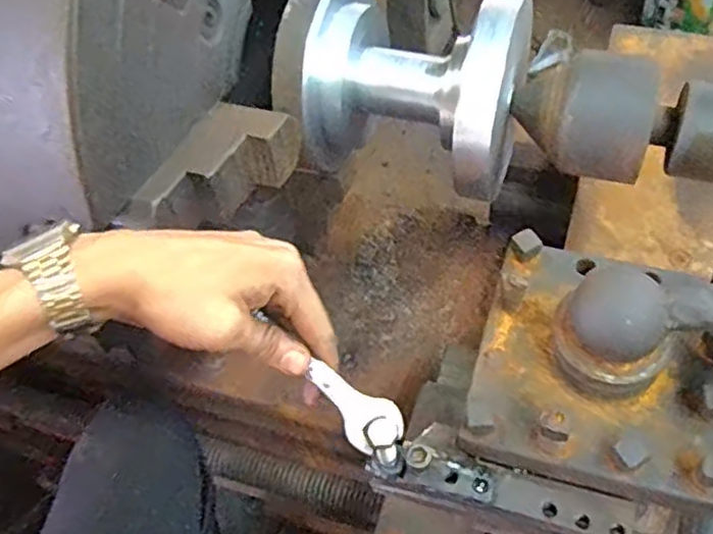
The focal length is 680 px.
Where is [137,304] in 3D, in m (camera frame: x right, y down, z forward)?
(-0.105, 0.018, 0.337)

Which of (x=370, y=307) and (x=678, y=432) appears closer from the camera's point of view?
(x=678, y=432)

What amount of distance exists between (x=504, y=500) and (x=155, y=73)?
348 millimetres

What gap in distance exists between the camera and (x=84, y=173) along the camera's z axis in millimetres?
421

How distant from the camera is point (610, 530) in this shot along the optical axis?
1.124 ft

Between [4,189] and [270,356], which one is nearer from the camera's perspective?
[270,356]

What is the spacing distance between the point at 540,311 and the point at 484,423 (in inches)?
3.29

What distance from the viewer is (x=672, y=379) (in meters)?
0.357

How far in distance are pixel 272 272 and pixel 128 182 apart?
0.537 ft

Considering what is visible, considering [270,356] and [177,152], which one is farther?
[177,152]

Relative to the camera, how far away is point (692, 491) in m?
0.325

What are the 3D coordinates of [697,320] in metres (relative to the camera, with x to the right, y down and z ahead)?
(0.165, 0.026, 0.315)

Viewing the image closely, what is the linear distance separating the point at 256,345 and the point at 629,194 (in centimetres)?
43.9

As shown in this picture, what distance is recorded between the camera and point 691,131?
47.8 cm

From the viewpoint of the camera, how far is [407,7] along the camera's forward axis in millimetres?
1743

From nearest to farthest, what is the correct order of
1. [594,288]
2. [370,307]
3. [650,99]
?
[594,288]
[650,99]
[370,307]

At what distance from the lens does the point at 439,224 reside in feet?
3.042

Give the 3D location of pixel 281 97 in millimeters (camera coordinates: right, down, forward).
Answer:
(-58, -132, 534)

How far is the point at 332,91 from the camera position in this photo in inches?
21.46

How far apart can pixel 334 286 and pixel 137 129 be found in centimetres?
44.4

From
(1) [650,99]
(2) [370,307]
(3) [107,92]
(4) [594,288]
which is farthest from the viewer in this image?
(2) [370,307]

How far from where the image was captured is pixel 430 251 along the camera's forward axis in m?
0.896

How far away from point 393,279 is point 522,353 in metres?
0.497
